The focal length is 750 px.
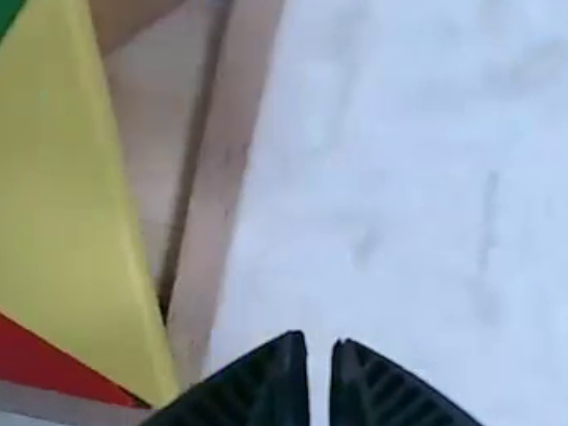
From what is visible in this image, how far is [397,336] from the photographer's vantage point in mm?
179

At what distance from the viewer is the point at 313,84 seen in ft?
0.521

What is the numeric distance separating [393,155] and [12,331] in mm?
99

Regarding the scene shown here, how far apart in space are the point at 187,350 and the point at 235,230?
0.103ft

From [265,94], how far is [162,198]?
3.3 cm

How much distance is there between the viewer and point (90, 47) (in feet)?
0.494

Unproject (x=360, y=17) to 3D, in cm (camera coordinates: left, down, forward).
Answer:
(-1.5, -3.9, 15.3)

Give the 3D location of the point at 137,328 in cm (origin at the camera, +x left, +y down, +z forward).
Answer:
(3.3, 2.6, 17.3)

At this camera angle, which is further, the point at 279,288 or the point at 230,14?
the point at 279,288

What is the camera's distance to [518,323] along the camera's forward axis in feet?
0.571

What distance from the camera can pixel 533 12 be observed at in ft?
0.487

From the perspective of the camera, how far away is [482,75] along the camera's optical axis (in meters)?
0.154

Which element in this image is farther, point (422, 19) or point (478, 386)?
point (478, 386)

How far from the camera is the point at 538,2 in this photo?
14.8cm

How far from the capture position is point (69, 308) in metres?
0.174

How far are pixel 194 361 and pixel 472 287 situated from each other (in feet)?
0.221
